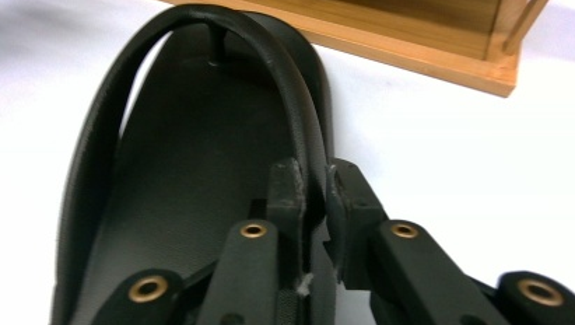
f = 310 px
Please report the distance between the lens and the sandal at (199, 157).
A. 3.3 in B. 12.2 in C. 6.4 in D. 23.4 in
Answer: C
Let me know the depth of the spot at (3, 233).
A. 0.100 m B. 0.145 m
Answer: B
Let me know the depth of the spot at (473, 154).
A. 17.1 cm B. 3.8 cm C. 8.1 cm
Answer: A
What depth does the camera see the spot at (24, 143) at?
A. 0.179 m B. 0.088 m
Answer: A
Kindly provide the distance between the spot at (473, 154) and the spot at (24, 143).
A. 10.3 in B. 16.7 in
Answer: A
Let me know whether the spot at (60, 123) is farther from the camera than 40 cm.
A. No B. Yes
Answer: A
